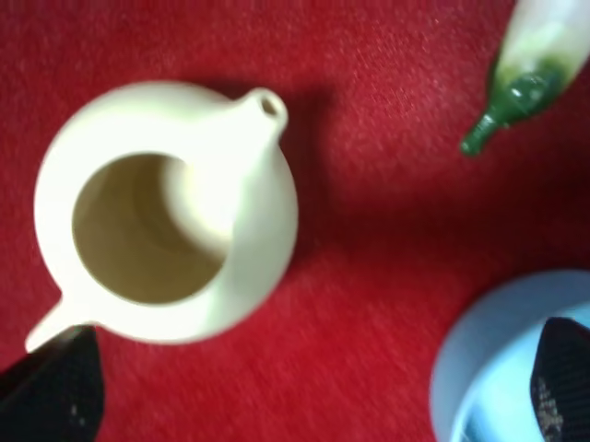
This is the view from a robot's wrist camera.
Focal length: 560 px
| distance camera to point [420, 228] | 0.236 metres |
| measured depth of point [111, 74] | 0.223 metres |
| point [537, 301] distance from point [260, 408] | 0.126 metres |
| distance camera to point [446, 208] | 0.234 metres |
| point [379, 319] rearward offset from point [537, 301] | 0.041 metres |
